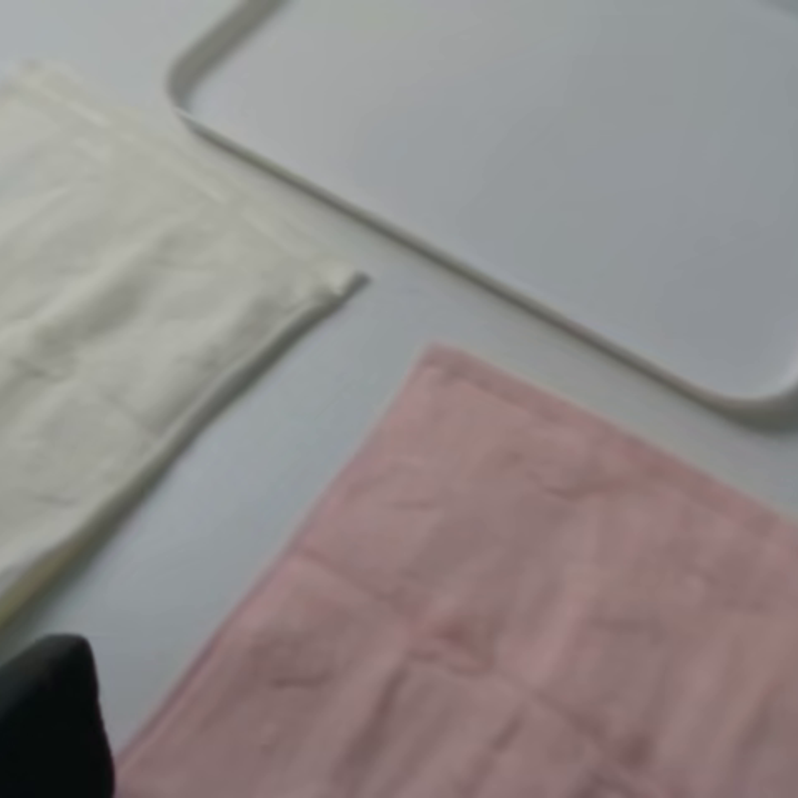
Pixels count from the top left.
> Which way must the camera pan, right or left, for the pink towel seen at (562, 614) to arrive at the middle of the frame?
right
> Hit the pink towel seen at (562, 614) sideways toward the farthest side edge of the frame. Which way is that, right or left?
left
